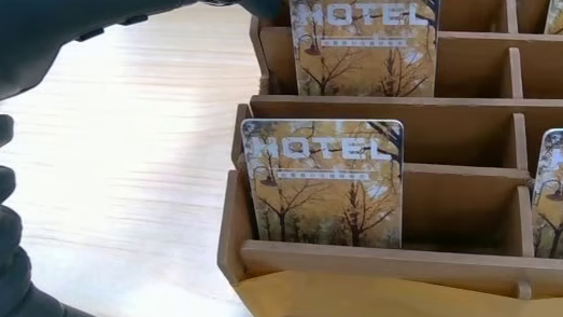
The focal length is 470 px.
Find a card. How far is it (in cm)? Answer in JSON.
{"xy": [325, 163], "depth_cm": 15.0}
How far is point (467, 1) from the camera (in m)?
0.184
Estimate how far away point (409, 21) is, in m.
0.163
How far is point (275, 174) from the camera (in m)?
0.155
